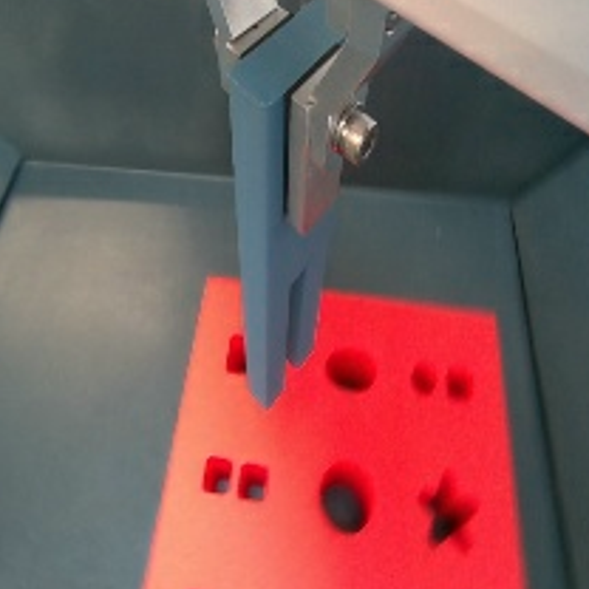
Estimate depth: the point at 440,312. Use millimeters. 351
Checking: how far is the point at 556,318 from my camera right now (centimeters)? 37.8
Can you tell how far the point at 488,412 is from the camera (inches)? 12.7
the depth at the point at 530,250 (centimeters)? 41.6
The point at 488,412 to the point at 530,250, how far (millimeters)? 154
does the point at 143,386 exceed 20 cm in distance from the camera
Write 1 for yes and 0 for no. 1
